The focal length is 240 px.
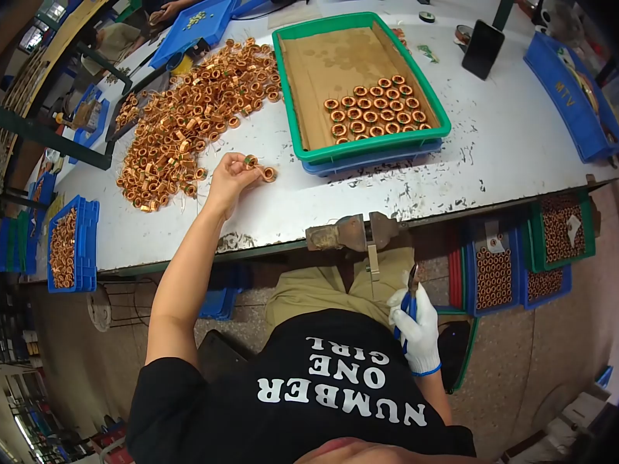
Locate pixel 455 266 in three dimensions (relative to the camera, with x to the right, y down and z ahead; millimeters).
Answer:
(653, 151, 908)

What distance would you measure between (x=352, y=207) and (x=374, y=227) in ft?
0.35

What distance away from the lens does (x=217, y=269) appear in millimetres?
1027

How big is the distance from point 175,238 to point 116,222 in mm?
295

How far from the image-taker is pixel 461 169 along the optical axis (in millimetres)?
382

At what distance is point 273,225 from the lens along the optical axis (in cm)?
43.8

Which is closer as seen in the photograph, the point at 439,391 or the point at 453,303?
the point at 439,391

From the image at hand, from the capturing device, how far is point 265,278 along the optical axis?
1177 millimetres

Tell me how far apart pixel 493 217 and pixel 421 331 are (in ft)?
2.50

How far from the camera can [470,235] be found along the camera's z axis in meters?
0.81

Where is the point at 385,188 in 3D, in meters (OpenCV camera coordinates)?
(0.136, -0.078, 0.408)

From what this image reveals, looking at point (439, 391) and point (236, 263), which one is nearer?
point (439, 391)

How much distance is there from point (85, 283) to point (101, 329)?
726mm

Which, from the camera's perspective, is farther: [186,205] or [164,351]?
[186,205]

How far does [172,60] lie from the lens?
548 mm

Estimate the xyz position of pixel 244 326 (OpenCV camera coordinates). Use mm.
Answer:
(-347, 514, 1182)

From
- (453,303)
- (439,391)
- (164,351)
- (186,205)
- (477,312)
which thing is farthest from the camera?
(453,303)

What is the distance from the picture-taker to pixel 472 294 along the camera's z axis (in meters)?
0.72

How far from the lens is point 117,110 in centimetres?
65.7

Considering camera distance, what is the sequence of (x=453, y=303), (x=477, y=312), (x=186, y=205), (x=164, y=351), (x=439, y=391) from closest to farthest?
1. (x=164, y=351)
2. (x=439, y=391)
3. (x=186, y=205)
4. (x=477, y=312)
5. (x=453, y=303)

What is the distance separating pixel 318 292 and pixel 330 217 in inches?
9.35

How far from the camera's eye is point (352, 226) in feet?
1.06

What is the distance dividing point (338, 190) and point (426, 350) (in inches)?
12.15
